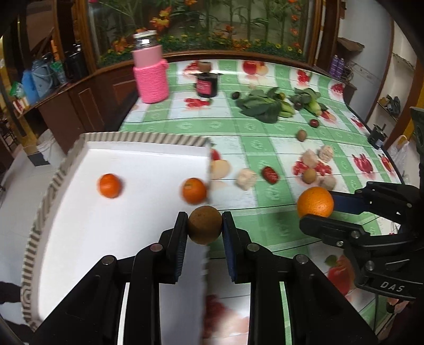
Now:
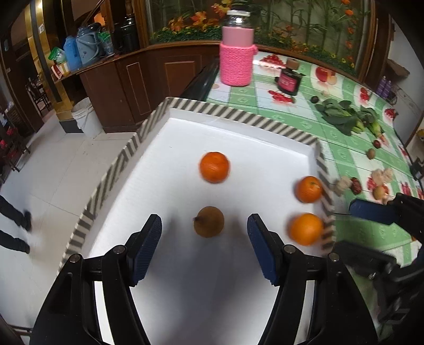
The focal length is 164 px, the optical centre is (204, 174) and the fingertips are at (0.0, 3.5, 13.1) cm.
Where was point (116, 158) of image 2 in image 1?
[47, 191]
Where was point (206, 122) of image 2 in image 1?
[113, 147]
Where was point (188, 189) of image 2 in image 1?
[95, 206]
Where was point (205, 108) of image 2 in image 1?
[108, 137]
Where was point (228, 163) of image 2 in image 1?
[120, 181]
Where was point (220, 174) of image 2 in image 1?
[114, 190]
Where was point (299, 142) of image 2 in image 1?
[192, 146]
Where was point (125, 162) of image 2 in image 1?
[55, 192]
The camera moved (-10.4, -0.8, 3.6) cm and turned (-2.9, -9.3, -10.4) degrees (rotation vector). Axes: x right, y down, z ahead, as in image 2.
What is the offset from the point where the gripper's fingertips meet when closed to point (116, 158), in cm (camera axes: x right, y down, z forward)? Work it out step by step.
Same point in image 1: (47, 191)
Lens distortion: too large to triangulate
Depth by eye ≈ 14.2 cm
Right of the camera ≈ -8.5 cm
Down from the camera ≈ -1.5 cm
Offset = (right, down, depth) − fingertips = (-8.5, -1.5, 14.2) − (0.0, 3.5, 13.1) = (-8.5, -5.0, 1.1) cm
Would closing now pinch that exact spot? no
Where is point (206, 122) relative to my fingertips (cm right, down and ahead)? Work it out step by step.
Same point in image 1: (113, 147)
Lens distortion: too large to triangulate
Depth by eye ≈ 22.4 cm
Right of the camera ≈ 0.4 cm
Down from the camera ≈ -7.3 cm
Offset = (right, down, depth) − fingertips = (0.4, -7.3, 22.4) − (0.0, 3.5, 13.1) = (0.4, -10.8, 9.3) cm
Would closing now pinch that exact spot? no
